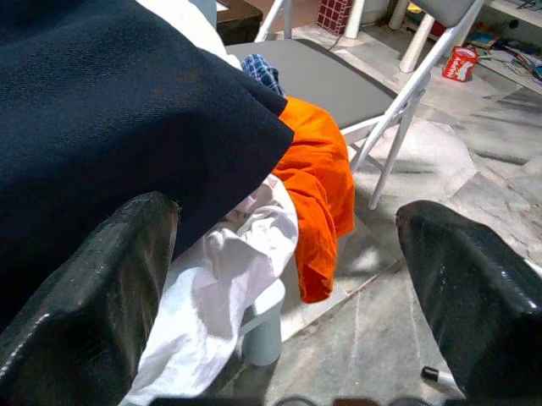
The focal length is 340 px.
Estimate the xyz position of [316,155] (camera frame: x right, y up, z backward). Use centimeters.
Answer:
(4.1, 4.0, -31.3)

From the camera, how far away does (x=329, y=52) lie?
0.88 meters

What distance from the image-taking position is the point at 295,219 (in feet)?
0.84

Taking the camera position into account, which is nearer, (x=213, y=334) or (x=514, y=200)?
(x=213, y=334)

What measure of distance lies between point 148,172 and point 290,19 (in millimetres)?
892

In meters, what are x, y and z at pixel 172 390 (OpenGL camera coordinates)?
(-0.053, -0.102, -0.182)

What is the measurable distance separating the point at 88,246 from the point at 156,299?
0.03 meters

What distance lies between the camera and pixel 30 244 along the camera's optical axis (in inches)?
5.00

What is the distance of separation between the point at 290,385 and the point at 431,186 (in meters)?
0.79

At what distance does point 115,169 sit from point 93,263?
75 millimetres

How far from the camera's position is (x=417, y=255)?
91 millimetres

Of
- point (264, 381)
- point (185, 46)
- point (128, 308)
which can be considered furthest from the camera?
point (264, 381)

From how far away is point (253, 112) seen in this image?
0.528 feet

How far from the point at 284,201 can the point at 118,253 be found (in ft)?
0.59

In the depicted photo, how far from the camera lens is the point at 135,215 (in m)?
0.08

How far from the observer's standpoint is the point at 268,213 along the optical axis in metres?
0.23

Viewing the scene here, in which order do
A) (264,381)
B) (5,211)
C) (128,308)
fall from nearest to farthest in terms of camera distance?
(128,308) → (5,211) → (264,381)

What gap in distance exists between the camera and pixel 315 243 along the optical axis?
27.4 cm

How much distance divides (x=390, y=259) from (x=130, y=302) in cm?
96.0

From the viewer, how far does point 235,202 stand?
17.8 cm

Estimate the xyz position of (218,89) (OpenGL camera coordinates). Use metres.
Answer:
(-0.023, 0.048, -0.150)

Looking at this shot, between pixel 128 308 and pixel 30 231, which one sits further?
pixel 30 231

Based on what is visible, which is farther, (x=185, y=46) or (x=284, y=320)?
(x=284, y=320)
